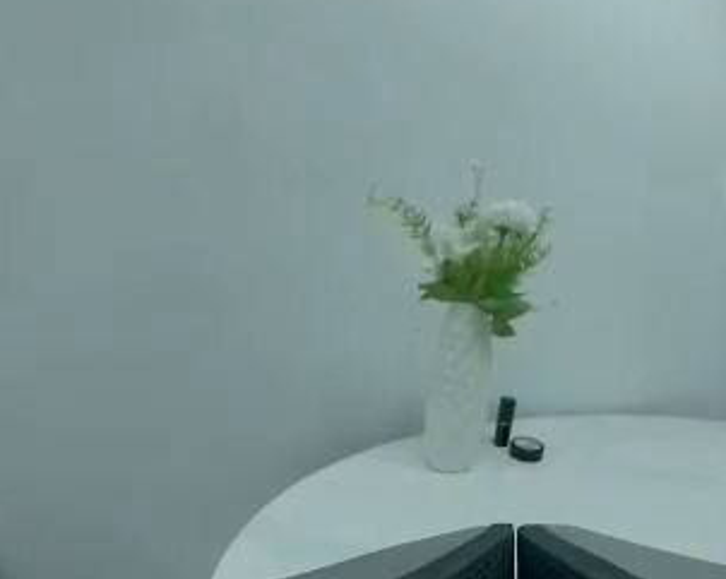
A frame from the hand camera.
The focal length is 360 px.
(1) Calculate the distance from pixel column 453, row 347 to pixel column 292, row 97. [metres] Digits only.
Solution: 0.435
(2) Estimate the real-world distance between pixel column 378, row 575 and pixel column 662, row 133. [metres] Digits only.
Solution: 0.888
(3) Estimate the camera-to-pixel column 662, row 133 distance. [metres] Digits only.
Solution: 0.575
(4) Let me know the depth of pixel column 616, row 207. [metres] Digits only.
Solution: 0.580
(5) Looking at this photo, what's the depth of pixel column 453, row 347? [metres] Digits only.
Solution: 0.392
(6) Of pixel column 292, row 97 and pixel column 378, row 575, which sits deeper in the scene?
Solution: pixel column 292, row 97
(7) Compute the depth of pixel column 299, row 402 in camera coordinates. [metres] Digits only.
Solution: 0.566
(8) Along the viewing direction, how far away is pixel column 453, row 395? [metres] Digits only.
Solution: 0.386
